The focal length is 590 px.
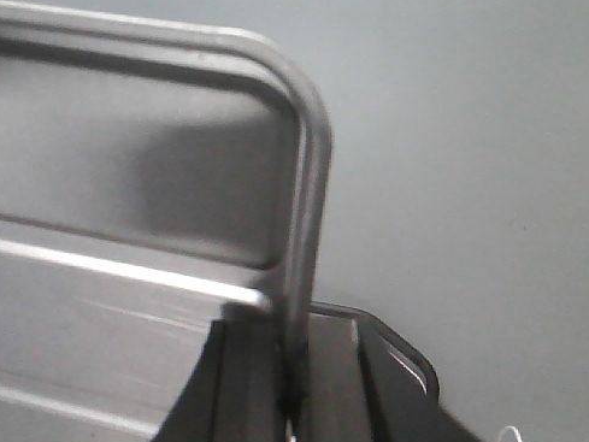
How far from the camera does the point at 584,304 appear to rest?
0.948 m

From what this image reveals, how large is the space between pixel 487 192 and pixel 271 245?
0.825 metres

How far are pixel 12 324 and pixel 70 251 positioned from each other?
1.10 inches

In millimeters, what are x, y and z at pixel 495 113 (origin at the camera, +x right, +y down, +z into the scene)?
(290, -155, 867)

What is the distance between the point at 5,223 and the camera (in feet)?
0.483

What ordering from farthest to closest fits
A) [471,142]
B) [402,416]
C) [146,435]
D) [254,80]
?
[471,142] → [146,435] → [254,80] → [402,416]

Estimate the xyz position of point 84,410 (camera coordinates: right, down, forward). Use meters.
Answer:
(-0.055, 0.050, 0.158)

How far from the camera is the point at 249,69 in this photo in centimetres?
11.6

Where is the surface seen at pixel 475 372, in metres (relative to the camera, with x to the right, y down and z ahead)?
(0.285, 0.239, 0.962)

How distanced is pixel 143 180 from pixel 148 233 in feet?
0.042

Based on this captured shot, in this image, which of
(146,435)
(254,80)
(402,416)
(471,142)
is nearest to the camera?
(402,416)

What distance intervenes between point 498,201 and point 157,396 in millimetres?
830

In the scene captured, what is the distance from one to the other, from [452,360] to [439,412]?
0.938 meters

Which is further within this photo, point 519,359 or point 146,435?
point 519,359

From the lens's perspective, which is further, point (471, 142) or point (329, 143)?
point (471, 142)

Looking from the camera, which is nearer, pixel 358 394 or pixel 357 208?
pixel 358 394

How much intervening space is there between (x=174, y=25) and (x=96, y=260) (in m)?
0.059

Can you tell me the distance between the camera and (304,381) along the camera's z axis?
0.103 meters

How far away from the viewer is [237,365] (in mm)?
103

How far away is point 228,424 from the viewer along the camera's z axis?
8.7cm

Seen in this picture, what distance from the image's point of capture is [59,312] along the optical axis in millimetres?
148

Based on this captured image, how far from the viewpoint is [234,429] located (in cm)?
8.6

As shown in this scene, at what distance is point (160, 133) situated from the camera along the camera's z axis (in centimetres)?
12.9
